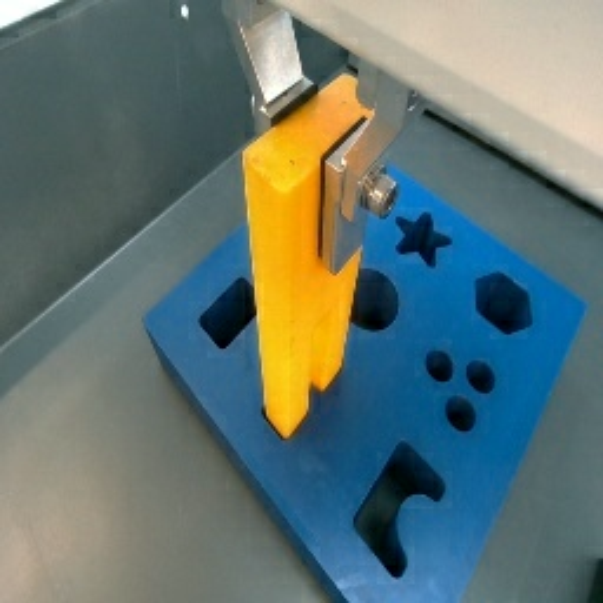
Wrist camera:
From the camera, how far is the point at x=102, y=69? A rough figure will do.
approx. 30 centimeters
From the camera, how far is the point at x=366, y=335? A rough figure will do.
approx. 25 centimeters
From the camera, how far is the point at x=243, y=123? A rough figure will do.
approx. 42 centimeters
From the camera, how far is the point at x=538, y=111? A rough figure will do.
approx. 6 centimeters
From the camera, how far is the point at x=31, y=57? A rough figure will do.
approx. 27 centimeters
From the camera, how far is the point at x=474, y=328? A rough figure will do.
approx. 25 centimeters
